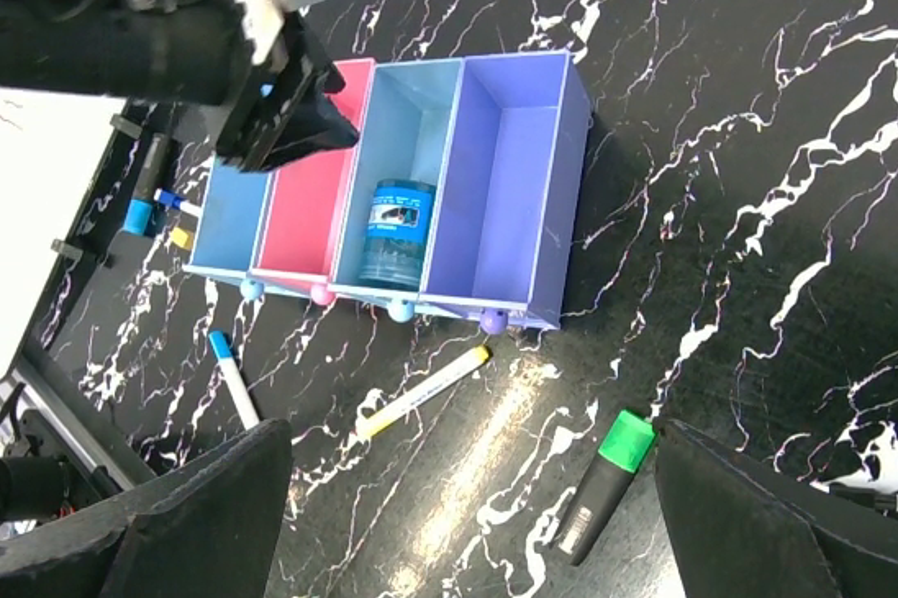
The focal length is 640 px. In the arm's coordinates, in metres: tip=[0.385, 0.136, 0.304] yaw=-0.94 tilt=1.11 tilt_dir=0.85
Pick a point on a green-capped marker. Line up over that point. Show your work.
Green-capped marker: pixel (623, 451)
Where the gripper would land: (659, 460)
Offset right in the image ≈ -0.020 m
Offset up in the image ≈ 0.006 m
Image right, in the arm's axes = (cos(yaw), sin(yaw)) = (cos(-0.94), sin(-0.94)) = (0.590, -0.808)
Image up, in the arm's axes = (-sin(yaw), cos(yaw)) = (0.808, 0.590)
Move = offset right * image right + offset up * image up = -0.020 * (0.590, -0.808) + 0.006 * (0.808, 0.590) = (-0.007, 0.020) m
Goal = tip + move = (0.385, 0.136) + (-0.007, 0.020) = (0.378, 0.156) m
Distance to move = sqrt((-0.007)^2 + 0.020^2) = 0.021 m
Lined up before the move (within 0.02 m)? 0.021 >= 0.02, so no
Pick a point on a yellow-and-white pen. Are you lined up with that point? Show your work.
Yellow-and-white pen: pixel (367, 426)
Where the gripper would land: (659, 460)
Offset right in the image ≈ -0.223 m
Offset up in the image ≈ 0.030 m
Image right, in the arm's axes = (cos(yaw), sin(yaw)) = (cos(-0.94), sin(-0.94)) = (0.590, -0.808)
Image up, in the arm's axes = (-sin(yaw), cos(yaw)) = (0.808, 0.590)
Move = offset right * image right + offset up * image up = -0.223 * (0.590, -0.808) + 0.030 * (0.808, 0.590) = (-0.107, 0.198) m
Goal = tip + move = (0.385, 0.136) + (-0.107, 0.198) = (0.278, 0.334) m
Distance to move = sqrt((-0.107)^2 + 0.198^2) = 0.225 m
Lined up (within 0.02 m)? 0.225 >= 0.02, so no
